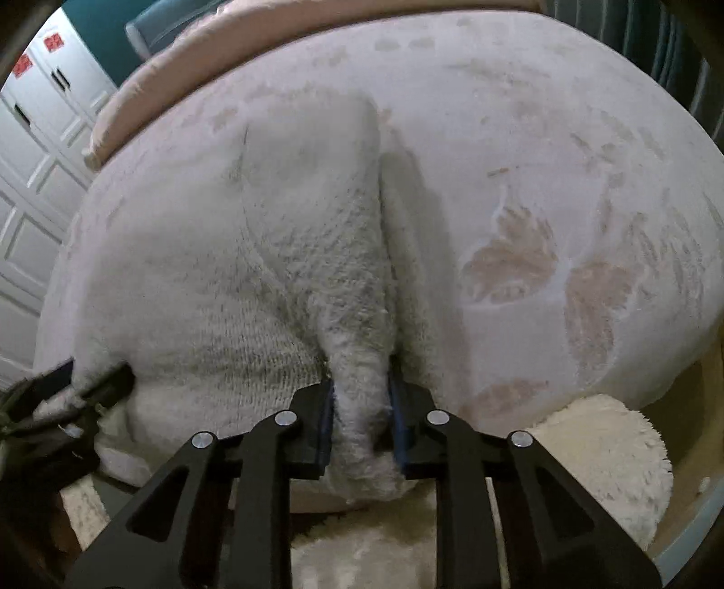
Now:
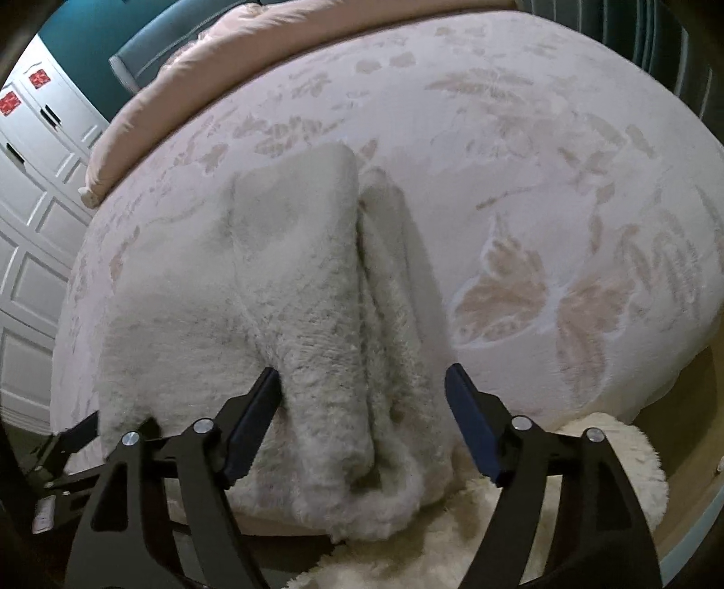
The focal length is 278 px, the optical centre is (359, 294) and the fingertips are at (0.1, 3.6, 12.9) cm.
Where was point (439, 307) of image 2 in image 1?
[446, 265]
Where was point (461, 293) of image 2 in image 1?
[470, 252]
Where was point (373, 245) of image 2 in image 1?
[389, 196]
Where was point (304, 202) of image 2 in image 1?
[325, 150]
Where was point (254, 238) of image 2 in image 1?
[269, 184]
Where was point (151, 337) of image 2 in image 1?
[141, 279]
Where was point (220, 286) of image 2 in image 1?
[228, 231]
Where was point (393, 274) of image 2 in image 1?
[406, 227]
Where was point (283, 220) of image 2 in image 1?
[302, 168]
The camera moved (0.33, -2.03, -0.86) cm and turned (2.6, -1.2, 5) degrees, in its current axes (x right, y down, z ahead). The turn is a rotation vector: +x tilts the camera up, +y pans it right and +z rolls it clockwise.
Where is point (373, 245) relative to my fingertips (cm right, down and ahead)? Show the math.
Match in image 1: (389, 196)
Lens distortion: too large to triangulate
Depth by eye: about 14.7 cm
Right of the camera = (x - centre x) * depth / focal length = (373 - 359) * 14.7 / 278 = 0.7 cm
Down from the camera = (y - centre y) * depth / focal length = (245 - 294) * 14.7 / 278 = -2.6 cm
From the fingertips = (right, down, depth) - fingertips = (0.7, -2.6, 14.7) - (0.1, 3.6, 12.9) = (0.6, -6.2, 1.8) cm
Would closing now pinch that exact spot? no
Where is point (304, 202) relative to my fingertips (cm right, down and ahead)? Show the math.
Match in image 1: (325, 150)
Lens distortion: too large to triangulate
Depth by eye: about 14.1 cm
Right of the camera: about -3.0 cm
Down from the camera: about -4.9 cm
From the fingertips = (right, down, depth) - fingertips = (-3.0, -4.9, 14.1) - (0.1, 3.6, 12.9) = (-3.1, -8.5, 1.2) cm
Would closing now pinch that exact spot? no
